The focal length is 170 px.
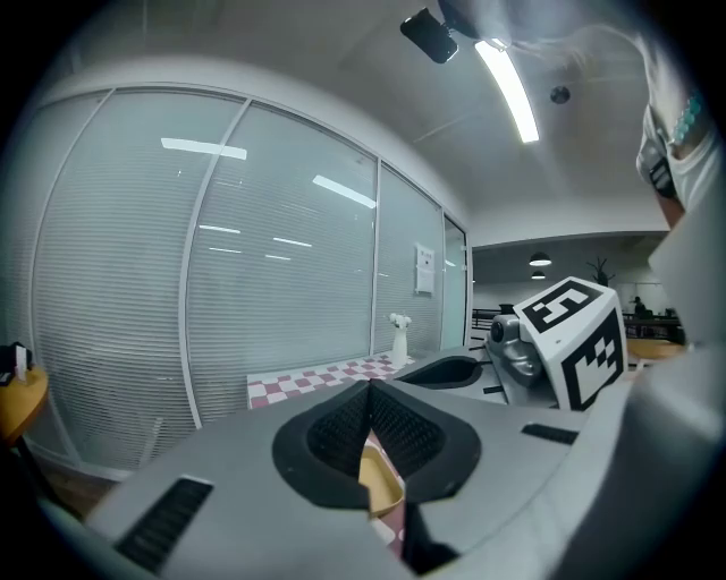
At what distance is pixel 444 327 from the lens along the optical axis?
186.4 centimetres

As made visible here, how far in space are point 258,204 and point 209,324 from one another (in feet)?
2.03

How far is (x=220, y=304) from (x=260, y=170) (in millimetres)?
712

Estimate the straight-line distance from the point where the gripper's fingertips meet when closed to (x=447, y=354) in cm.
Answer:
9.0

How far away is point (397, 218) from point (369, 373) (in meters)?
1.19

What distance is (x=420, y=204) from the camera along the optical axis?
158.0 cm

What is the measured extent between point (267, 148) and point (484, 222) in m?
2.88

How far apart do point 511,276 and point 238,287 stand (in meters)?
6.00

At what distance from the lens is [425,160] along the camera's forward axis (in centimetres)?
170.3

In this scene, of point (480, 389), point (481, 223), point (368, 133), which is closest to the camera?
point (480, 389)

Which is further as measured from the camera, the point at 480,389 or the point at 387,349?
the point at 387,349

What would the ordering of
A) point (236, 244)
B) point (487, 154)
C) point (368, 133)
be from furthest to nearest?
1. point (487, 154)
2. point (368, 133)
3. point (236, 244)

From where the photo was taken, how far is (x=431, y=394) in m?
0.08

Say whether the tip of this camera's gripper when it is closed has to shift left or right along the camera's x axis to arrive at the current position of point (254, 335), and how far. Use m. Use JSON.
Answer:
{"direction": "left", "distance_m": 0.535}

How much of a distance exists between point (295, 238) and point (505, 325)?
0.94 m

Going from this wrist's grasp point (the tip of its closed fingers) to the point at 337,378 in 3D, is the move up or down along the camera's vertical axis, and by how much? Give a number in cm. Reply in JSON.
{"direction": "down", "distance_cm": 36.6}

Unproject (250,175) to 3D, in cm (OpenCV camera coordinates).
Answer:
(-59.1, -60.7, 68.0)

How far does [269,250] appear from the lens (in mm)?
769

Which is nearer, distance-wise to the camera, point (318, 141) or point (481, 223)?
point (318, 141)

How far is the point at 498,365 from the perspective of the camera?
0.11 metres

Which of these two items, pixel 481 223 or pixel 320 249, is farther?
pixel 481 223

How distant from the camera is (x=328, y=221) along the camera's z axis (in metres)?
0.97

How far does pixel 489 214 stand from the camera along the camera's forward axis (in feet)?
7.18

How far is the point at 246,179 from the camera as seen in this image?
0.67 meters

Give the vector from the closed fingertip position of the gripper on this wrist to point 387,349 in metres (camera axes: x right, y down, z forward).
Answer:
(0.163, 0.385, 1.157)

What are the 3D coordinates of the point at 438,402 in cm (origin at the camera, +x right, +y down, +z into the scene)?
(3.5, 5.3, 7.1)

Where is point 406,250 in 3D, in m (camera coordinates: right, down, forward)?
(0.357, -0.357, 1.421)
